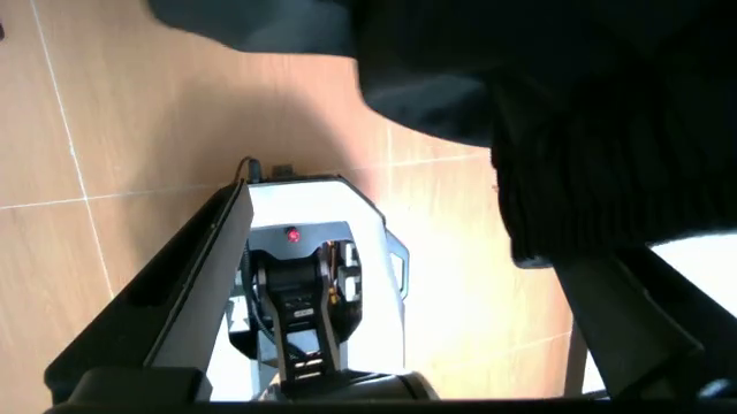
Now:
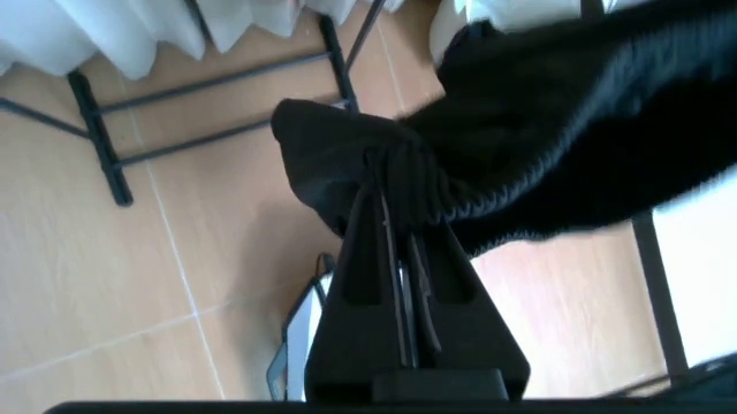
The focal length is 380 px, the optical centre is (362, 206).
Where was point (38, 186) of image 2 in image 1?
out of view
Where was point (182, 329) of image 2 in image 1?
[66, 213]
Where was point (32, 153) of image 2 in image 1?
out of view
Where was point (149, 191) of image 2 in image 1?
[31, 30]
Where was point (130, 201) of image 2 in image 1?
[2, 37]
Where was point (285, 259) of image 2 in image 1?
[207, 155]
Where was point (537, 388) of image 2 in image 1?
[451, 336]
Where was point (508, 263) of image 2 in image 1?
[455, 211]
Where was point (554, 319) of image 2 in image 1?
[485, 275]
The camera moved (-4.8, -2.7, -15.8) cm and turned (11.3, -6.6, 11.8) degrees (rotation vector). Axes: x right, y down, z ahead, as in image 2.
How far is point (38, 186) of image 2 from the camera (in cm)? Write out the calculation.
Same point in image 1: out of view, so can't triangulate
Estimated depth ~ 109.6 cm
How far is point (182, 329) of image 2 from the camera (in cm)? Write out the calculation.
Same point in image 1: (66, 213)
Lens distortion: small
With the camera's turn undone = (66, 213) rotated by (-11.3, 6.6, -11.8) degrees = (136, 340)
Shift in x = 136 - 182 = -46 px
Pixels from centre = 136 - 362 = -226 px
Depth = (focal length * move right - pixels from centre * move ahead) / shift = (380 * (-4.8) - (-226) * (-15.8)) / (-46) = (-1824 - 3570.8) / (-46) = -5394.8 / (-46) = 117.3 cm
